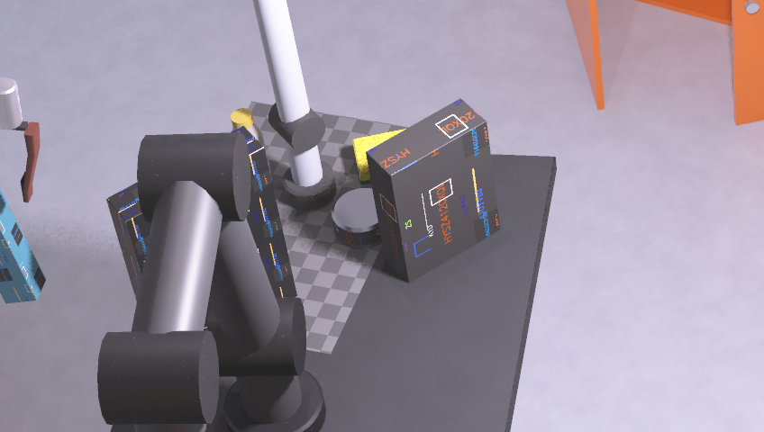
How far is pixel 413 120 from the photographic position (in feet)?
15.60

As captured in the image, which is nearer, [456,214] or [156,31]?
[456,214]

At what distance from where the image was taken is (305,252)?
328.0cm

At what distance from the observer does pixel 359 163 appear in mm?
3331

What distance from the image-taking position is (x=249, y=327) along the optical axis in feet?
9.41

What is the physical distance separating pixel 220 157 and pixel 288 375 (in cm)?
45.2

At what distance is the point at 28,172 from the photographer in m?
2.96

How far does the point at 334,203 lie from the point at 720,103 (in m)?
1.58

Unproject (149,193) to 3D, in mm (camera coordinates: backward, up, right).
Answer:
(-2605, 25, -256)

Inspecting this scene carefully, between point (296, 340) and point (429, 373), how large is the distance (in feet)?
0.78

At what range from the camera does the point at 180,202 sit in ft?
8.47

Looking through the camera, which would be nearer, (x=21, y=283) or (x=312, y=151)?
(x=21, y=283)

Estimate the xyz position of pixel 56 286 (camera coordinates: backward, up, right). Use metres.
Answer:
(-4.557, -0.136, -0.625)

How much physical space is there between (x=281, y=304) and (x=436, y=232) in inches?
13.10

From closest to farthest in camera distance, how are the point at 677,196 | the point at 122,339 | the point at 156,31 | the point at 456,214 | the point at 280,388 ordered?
the point at 122,339
the point at 280,388
the point at 456,214
the point at 677,196
the point at 156,31

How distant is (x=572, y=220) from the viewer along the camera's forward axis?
4511 millimetres

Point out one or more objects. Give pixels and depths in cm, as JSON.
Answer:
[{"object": "can", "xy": [356, 218], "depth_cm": 326.4}]

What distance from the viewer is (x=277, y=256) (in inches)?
124.27
